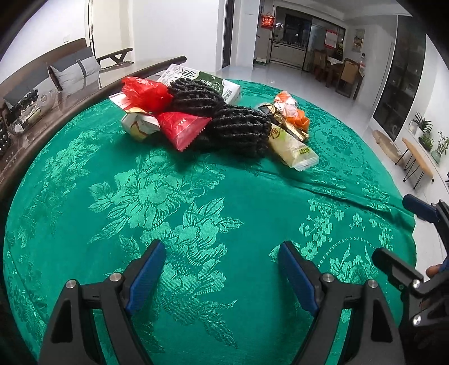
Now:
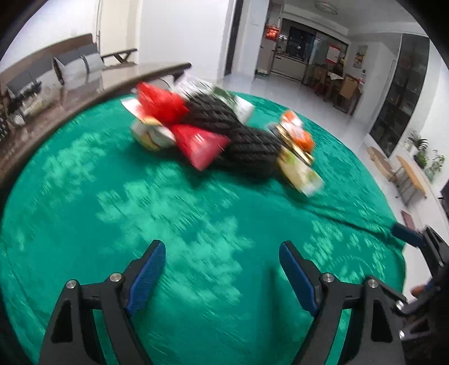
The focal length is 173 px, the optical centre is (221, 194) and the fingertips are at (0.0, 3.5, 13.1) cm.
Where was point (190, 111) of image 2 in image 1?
[174, 97]
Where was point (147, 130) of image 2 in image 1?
[135, 121]
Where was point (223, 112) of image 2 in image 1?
[207, 94]
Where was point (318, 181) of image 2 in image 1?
[313, 157]
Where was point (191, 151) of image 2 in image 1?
[175, 135]
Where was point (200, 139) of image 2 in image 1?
[184, 122]
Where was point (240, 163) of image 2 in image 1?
[226, 143]
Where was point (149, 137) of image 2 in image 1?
[137, 127]
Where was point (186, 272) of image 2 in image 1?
[170, 257]
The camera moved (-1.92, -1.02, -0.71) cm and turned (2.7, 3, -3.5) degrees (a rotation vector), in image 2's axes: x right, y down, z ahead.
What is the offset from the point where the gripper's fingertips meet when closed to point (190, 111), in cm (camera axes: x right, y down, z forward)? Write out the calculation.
Same point in image 1: (174, 97)
Lens distortion: too large to triangulate
Depth ≈ 17.1 cm
Right of the camera ≈ -3.4 cm
Down from the camera ≈ -9.1 cm
From the fingertips = (right, down, depth) − fingertips = (-3.4, -9.1, 17.1) − (0.0, 3.5, 13.1) = (-3.4, -12.6, 4.0) cm
Is that point where the fingertips would close? no
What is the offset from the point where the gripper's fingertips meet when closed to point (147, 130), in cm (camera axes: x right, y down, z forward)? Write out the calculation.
Same point in image 1: (135, 121)
Lens distortion: too large to triangulate
Depth ≈ 17.6 cm
Right of the camera ≈ -8.6 cm
Down from the camera ≈ -7.4 cm
From the fingertips = (right, down, depth) − fingertips = (-8.6, -7.4, 17.6) − (0.0, 3.5, 13.1) = (-8.6, -10.9, 4.5) cm
Is that point where the fingertips would close? no
